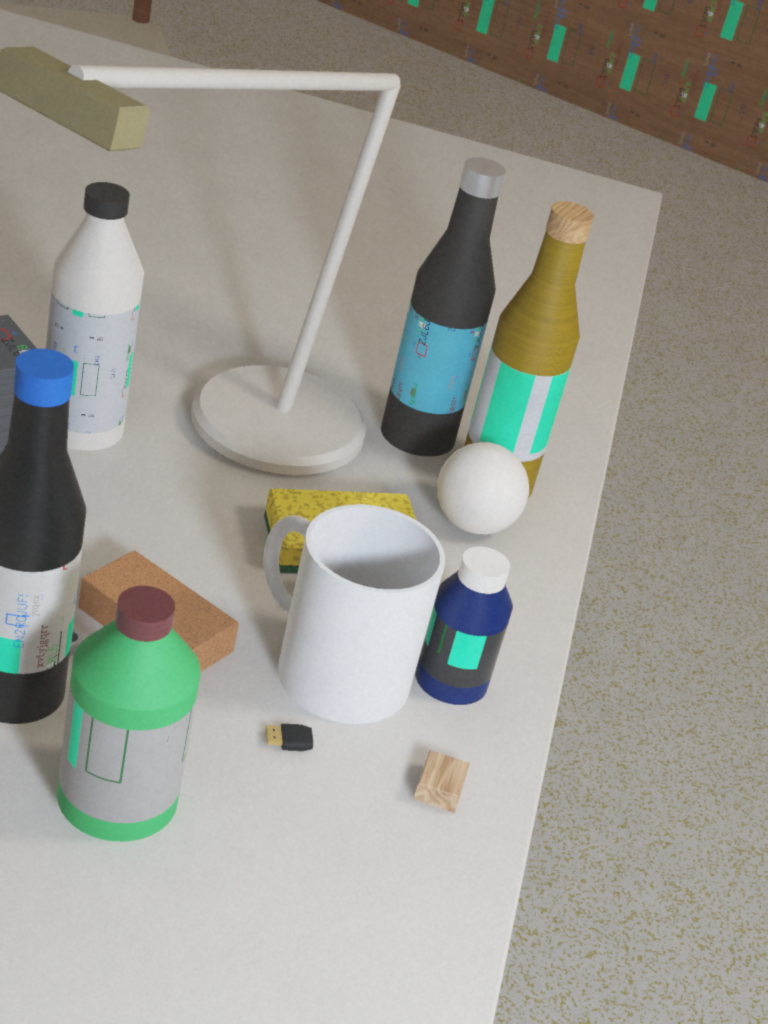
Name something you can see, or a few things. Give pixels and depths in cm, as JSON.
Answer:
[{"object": "mug", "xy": [347, 623], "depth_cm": 100.1}, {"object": "block", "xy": [441, 781], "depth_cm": 100.0}]

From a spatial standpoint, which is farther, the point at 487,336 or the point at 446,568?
the point at 487,336

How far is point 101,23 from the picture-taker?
2.66 metres

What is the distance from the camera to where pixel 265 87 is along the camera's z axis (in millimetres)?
1055

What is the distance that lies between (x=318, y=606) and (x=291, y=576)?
14.9cm

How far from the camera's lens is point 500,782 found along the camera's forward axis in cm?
103.0

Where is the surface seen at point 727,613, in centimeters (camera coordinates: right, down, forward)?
(51.2, 15.1, 251.1)

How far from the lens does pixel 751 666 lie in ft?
7.94

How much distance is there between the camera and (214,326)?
1400mm

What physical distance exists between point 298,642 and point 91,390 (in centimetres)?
27.8

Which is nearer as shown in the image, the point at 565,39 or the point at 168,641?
the point at 168,641

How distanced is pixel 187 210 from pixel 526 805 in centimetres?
75.6

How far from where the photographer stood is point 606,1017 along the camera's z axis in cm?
185.9

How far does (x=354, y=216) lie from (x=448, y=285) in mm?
84

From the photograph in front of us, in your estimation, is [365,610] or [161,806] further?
[365,610]

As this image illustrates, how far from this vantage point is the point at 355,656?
3.326 ft

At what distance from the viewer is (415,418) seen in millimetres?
1286

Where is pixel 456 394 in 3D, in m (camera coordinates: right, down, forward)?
(0.055, -0.089, 1.278)
